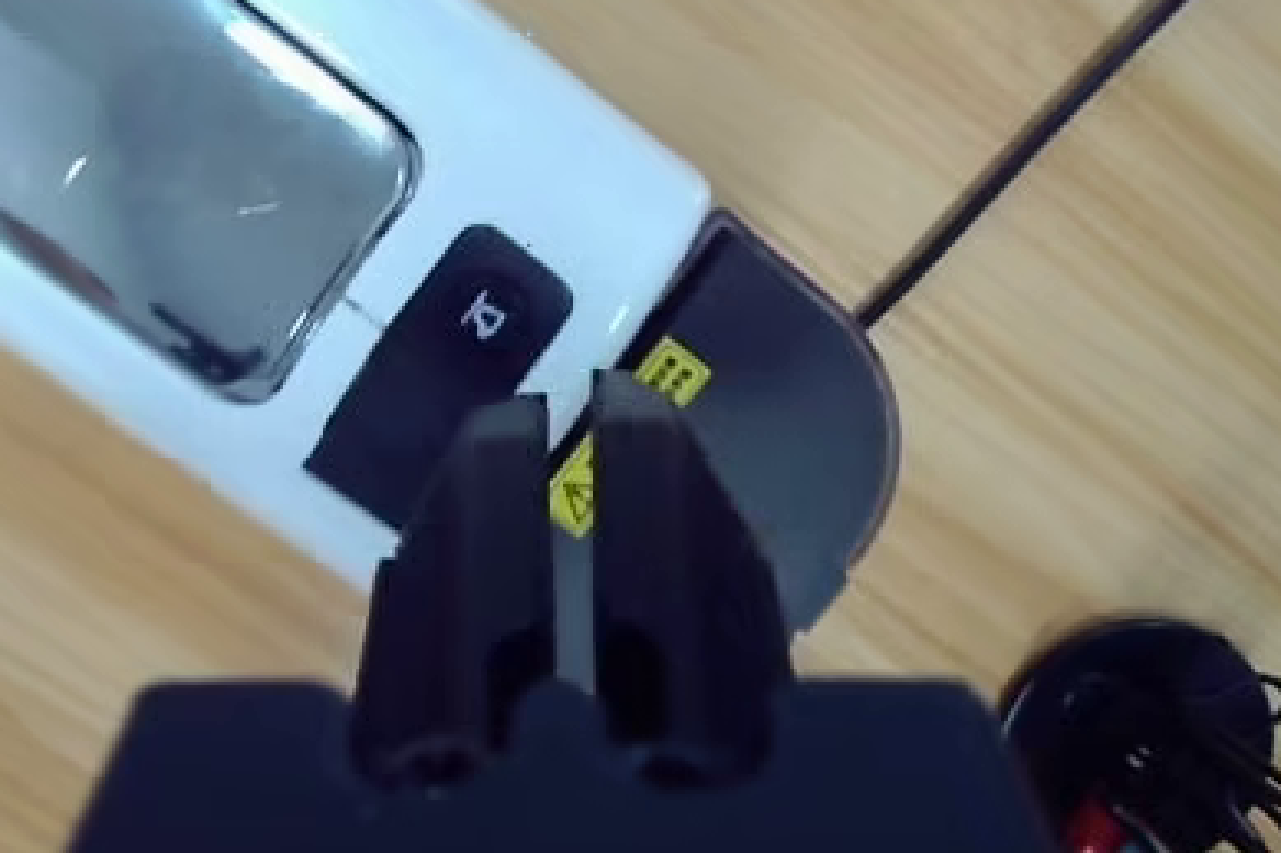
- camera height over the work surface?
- 36.8 cm.
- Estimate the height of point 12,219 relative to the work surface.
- 21.5 cm.
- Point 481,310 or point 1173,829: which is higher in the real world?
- Point 481,310.
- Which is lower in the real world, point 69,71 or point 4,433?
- Point 4,433.
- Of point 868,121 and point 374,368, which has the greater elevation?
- Point 374,368.
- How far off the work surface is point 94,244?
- 21.6 cm.
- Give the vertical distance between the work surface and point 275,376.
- 21.7 cm.
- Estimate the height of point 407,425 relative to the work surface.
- 22.0 cm.
